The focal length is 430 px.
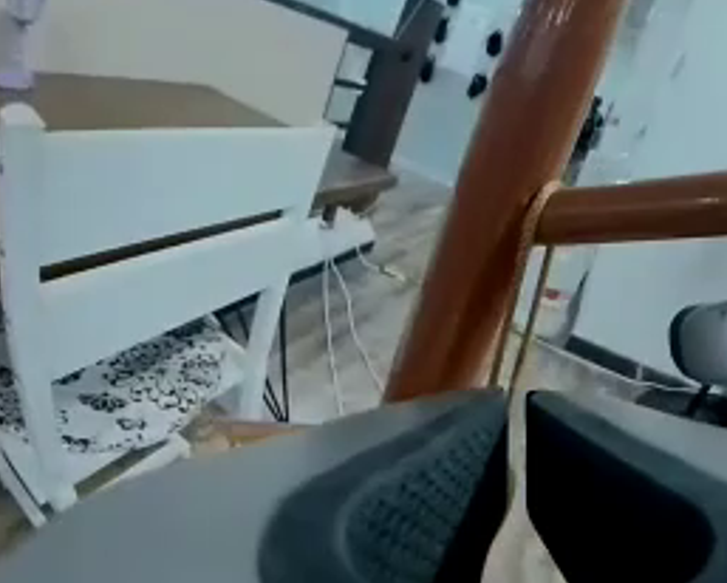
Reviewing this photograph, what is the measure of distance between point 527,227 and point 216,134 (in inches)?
14.44

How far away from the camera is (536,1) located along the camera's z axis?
0.10 m

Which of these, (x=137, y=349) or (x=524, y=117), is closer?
(x=524, y=117)

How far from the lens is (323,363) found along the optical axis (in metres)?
1.50

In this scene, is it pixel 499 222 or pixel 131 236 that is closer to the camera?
pixel 499 222

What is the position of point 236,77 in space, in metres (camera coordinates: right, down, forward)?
(-0.376, -0.557, 1.109)

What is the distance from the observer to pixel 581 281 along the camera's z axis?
6.313ft

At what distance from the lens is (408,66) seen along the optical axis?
1.87m

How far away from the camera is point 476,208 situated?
4.78 inches

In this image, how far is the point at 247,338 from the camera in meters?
1.54

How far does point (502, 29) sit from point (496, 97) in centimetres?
392.8

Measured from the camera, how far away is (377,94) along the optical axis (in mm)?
1832

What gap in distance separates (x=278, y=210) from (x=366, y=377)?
3.200 ft

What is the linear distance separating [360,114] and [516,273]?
1.87 metres

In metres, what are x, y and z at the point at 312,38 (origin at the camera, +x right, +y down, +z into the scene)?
(-0.202, -0.777, 1.233)

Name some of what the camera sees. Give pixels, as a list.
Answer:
- thin beige cord (513,298)

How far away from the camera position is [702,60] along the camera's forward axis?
44.58 inches

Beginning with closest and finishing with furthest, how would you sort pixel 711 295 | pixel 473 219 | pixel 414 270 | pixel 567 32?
pixel 567 32 < pixel 473 219 < pixel 711 295 < pixel 414 270
